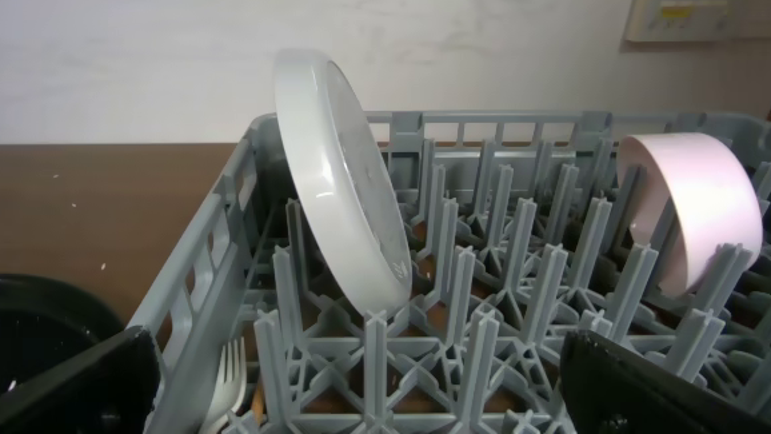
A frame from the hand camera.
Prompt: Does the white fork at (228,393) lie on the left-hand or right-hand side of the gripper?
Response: Horizontally, the white fork at (228,393) is offset from the gripper to the left.

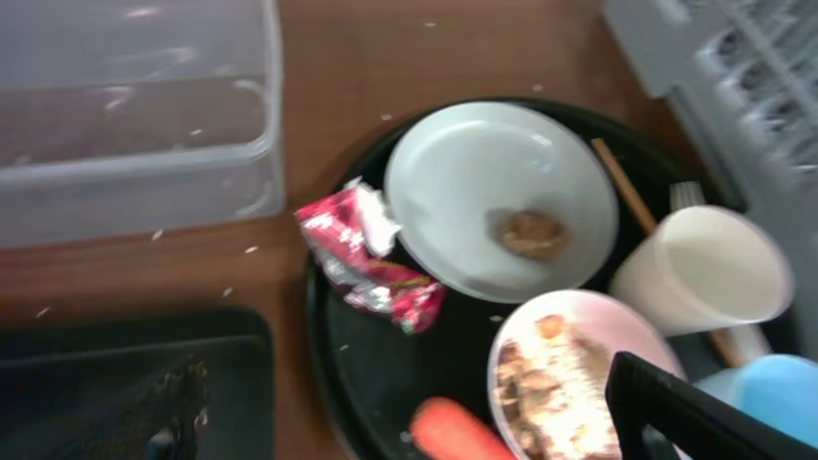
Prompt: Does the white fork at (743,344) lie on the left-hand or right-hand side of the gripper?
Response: Horizontally, the white fork at (743,344) is offset from the gripper to the right.

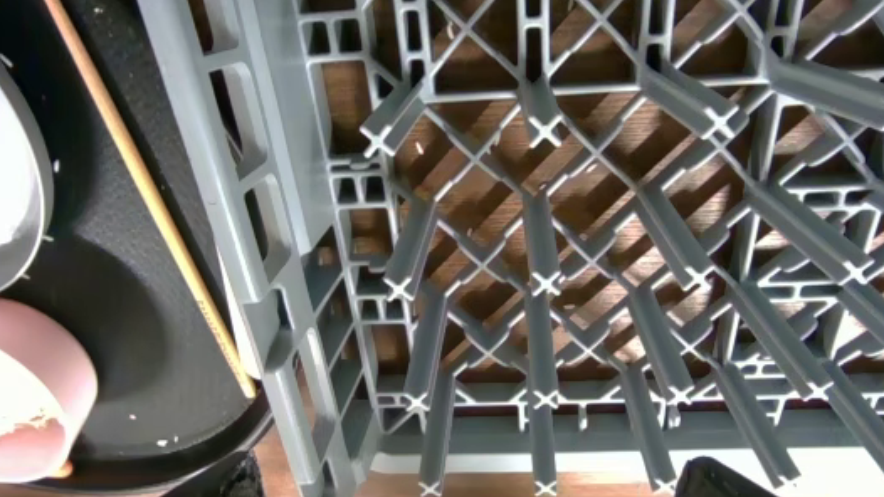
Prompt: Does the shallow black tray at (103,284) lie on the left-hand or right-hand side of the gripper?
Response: Horizontally, the shallow black tray at (103,284) is offset from the gripper to the left.

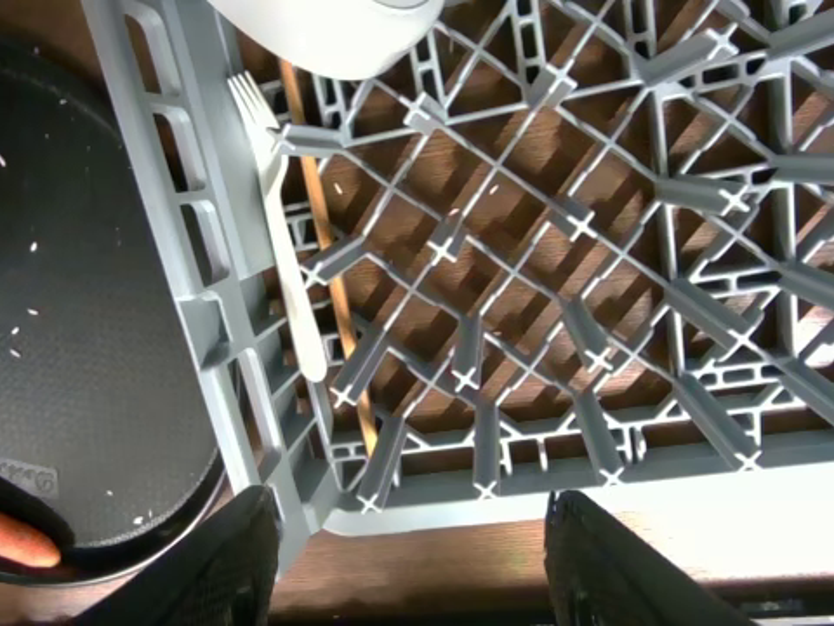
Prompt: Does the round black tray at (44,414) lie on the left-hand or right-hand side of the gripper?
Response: Horizontally, the round black tray at (44,414) is offset from the gripper to the left.

